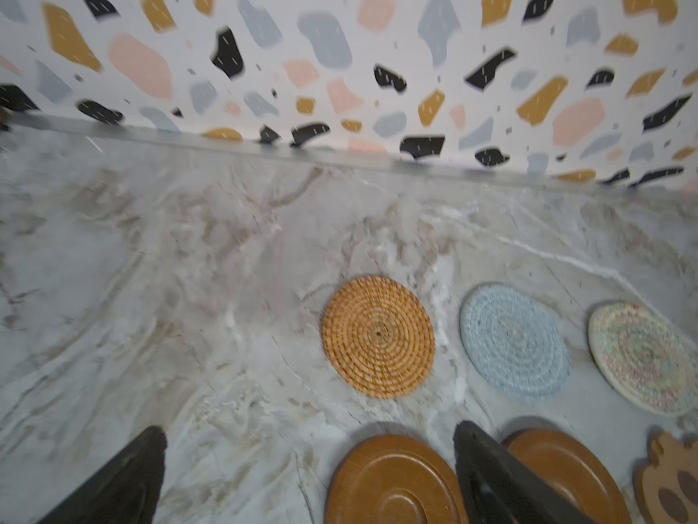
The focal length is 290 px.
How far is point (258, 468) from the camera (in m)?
0.222
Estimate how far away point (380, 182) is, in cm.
35.6
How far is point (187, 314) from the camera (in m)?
0.264
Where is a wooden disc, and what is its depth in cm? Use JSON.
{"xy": [395, 483], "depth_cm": 22.2}
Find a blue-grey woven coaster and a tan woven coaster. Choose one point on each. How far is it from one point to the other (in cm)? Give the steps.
Blue-grey woven coaster: at (511, 339), depth: about 28.5 cm
Tan woven coaster: at (378, 337), depth: about 27.2 cm
Offset across the image: about 13.4 cm
Depth offset = 28.5 - 27.2 = 1.3 cm
Straight-line distance = sqrt(offset across the image^2 + depth offset^2) = sqrt(13.4^2 + 1.3^2) = 13.5 cm
